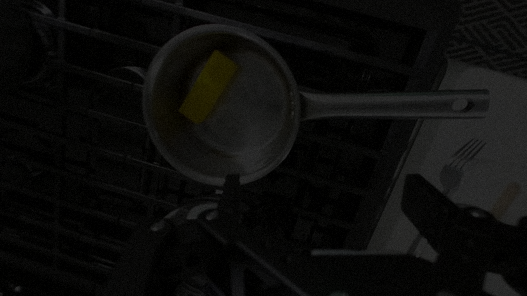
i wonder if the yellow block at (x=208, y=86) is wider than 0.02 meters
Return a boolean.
True

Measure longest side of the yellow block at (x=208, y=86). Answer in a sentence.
End to end, the yellow block at (x=208, y=86) spans about 0.083 meters.

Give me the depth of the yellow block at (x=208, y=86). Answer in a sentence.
Seen from the camera, the yellow block at (x=208, y=86) lies at a depth of 0.336 meters.

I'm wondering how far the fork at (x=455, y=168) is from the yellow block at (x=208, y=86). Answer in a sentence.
The distance separating the yellow block at (x=208, y=86) and the fork at (x=455, y=168) is roughly 0.343 meters.

